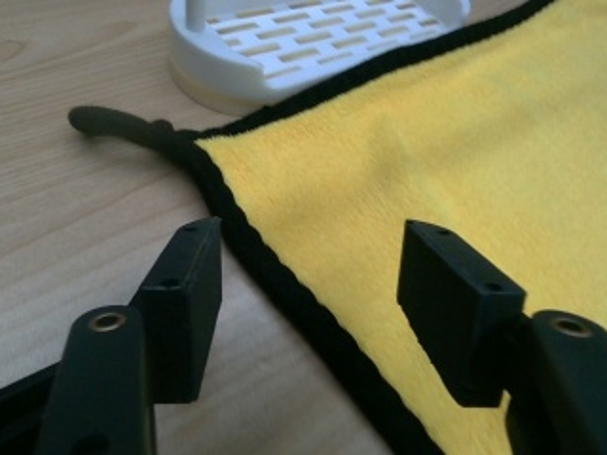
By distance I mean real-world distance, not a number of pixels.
Measure how far the spot at pixel (x=342, y=131) and the spot at pixel (x=84, y=21) are from each other. Reply in plain English.
Roughly 5.3 inches.
Measure how far the spot at pixel (x=554, y=313) and the spot at pixel (x=484, y=404) are from each other. Reply in plain English.
Roughly 0.8 inches.
Measure how far the spot at pixel (x=183, y=152) and the spot at pixel (x=200, y=71) are from each other. Reply in plain English.
Roughly 1.4 inches.
Estimate how far from the lens the spot at pixel (x=84, y=21) is. Reply in plain English.
Roughly 7.4 inches.
Which of the spot at pixel (x=484, y=404) and the spot at pixel (x=200, y=71) is the camera farther from? Reply in plain English.
I think the spot at pixel (x=200, y=71).
From this vantage point, how far off is the spot at pixel (x=342, y=131)? Reply in plain English.
6.8 inches, roughly.
